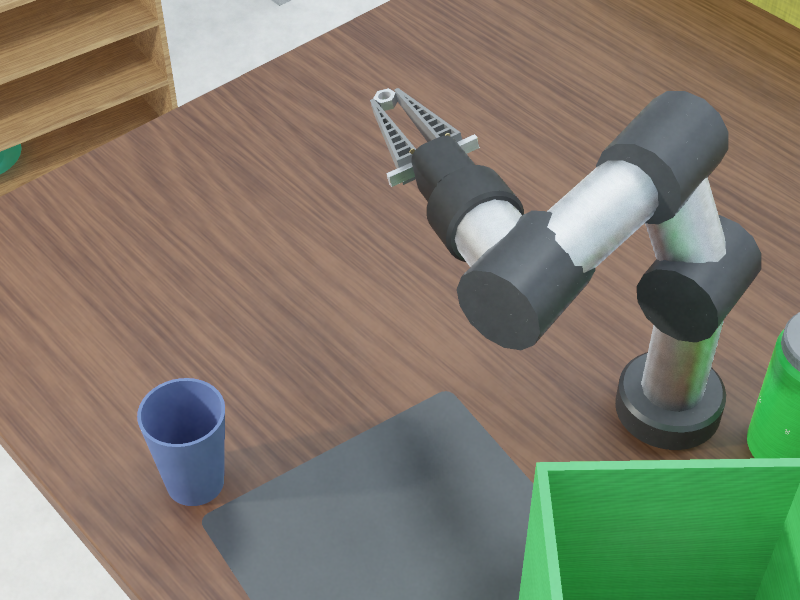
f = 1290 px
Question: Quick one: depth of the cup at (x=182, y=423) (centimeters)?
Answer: Approximately 116.0 centimetres.

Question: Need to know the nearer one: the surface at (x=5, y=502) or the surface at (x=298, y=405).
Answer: It looks like the surface at (x=298, y=405) is nearer.

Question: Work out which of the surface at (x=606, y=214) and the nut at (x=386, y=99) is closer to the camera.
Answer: The surface at (x=606, y=214) is closer to the camera.

